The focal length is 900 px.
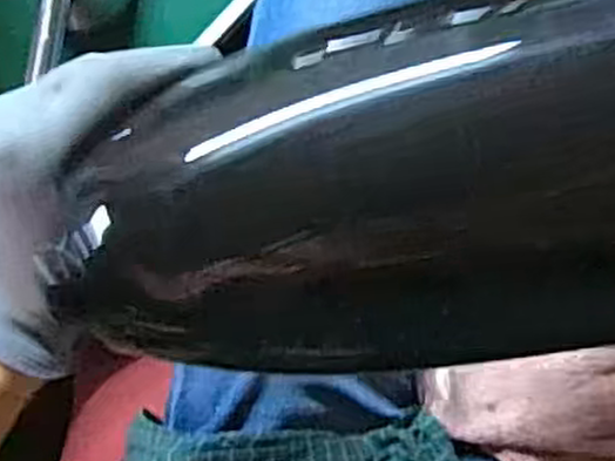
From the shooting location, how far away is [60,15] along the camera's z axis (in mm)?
508

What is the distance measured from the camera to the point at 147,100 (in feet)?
1.024

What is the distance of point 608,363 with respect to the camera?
18.64 inches

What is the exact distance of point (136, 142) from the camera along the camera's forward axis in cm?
31.2

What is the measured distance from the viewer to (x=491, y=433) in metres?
0.521

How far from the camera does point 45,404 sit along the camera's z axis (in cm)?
67.6

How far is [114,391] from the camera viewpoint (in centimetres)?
68.4

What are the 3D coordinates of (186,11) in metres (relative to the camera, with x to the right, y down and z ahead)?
(-0.079, -0.142, 0.570)

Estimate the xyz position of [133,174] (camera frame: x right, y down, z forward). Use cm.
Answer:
(-6.2, -2.0, 31.5)

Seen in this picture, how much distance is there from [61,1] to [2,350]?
0.251 metres

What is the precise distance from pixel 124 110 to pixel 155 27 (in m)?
0.279

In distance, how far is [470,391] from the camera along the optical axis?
531 mm

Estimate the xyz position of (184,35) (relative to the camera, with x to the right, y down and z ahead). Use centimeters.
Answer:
(-8.0, -12.6, 57.2)

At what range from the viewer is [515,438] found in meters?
0.508
